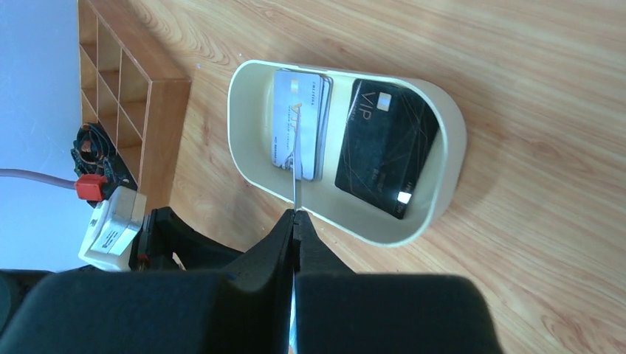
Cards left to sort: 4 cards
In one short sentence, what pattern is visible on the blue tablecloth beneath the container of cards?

The container is not on a blue tablecloth but on a light brown surface with a wood-grain pattern.

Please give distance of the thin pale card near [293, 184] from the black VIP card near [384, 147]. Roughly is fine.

3 inches.

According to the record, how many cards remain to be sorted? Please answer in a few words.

4 cards

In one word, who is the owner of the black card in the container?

Unknown

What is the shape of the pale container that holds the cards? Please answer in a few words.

Rectangular with rounded ends

